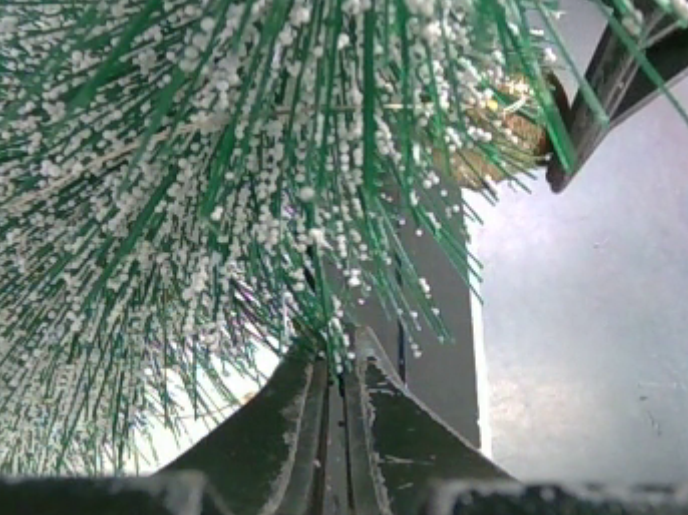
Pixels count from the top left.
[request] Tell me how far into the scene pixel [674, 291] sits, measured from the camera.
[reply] Looks like 677 mm.
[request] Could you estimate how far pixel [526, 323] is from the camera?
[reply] The depth is 558 mm.
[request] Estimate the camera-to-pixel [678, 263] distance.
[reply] Maybe 697 mm.
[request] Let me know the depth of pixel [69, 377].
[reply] About 176 mm from the camera.
